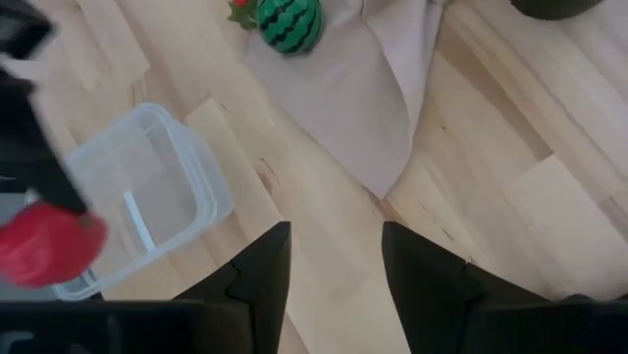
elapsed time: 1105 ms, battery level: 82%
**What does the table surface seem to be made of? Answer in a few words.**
Light-coloured wood

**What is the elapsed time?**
The elapsed time is 1105 ms.

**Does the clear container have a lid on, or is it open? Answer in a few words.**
Open, no lid on

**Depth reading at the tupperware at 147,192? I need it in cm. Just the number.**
36.4

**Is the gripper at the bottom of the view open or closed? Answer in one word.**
Open

